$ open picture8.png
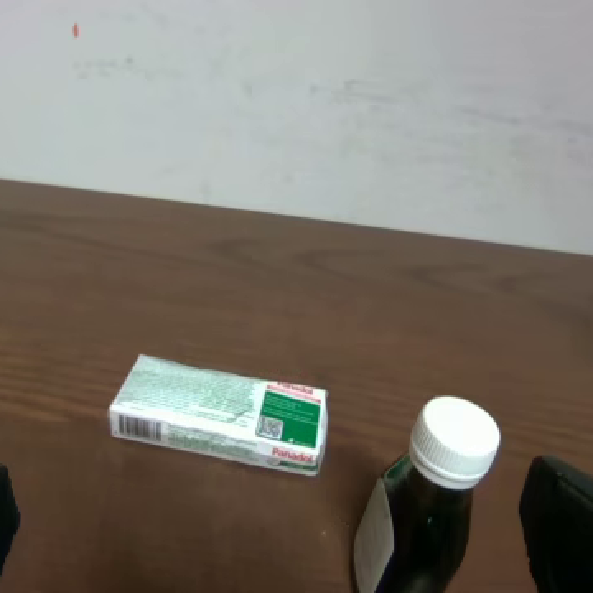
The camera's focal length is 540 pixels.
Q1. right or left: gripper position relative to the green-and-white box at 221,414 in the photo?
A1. right

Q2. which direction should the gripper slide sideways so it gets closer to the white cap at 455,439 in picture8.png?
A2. right

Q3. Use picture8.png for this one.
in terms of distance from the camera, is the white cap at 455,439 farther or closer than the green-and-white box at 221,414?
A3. closer

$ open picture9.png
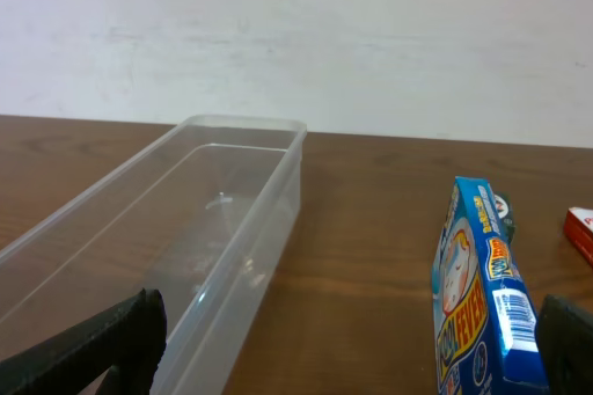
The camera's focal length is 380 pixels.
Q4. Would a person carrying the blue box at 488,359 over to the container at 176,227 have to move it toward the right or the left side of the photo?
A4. left

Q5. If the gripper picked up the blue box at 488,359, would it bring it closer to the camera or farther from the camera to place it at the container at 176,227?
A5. farther

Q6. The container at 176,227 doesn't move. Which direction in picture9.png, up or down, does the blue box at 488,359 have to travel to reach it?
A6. up

